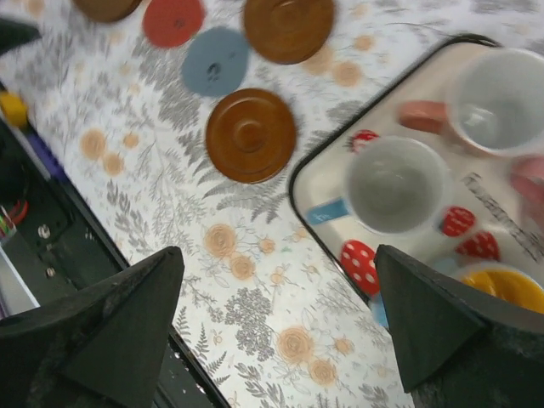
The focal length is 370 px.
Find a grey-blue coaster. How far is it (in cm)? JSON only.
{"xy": [218, 53], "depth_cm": 44.2}
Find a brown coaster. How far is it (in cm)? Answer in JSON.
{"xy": [251, 135], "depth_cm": 42.7}
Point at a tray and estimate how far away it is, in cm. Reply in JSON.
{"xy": [485, 195], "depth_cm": 37.4}
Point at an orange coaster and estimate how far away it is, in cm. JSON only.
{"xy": [172, 20], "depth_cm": 45.7}
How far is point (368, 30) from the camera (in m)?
0.41
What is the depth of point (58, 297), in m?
0.48
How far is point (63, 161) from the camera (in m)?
0.49
